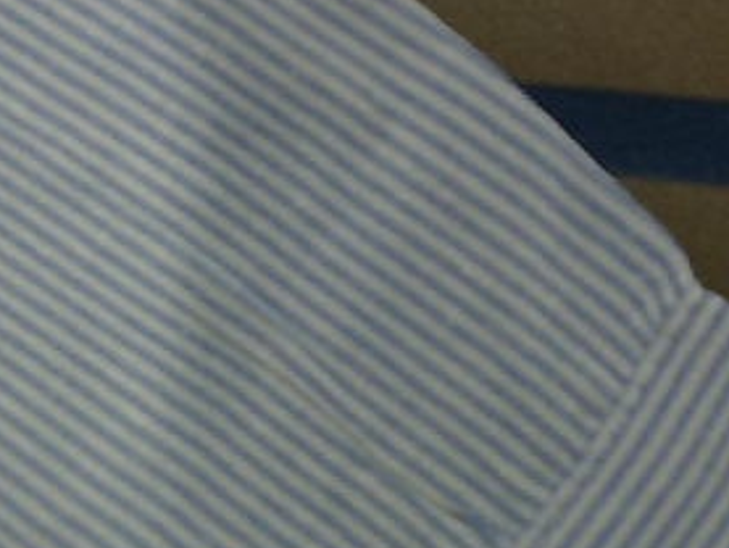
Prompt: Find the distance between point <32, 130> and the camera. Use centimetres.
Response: 15 cm

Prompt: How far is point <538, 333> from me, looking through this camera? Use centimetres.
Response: 14 cm

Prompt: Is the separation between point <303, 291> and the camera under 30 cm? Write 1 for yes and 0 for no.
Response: 1

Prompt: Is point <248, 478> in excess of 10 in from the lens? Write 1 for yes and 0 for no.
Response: 0

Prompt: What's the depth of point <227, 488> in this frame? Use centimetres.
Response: 14 cm

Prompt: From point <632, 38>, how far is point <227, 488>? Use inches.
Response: 3 in

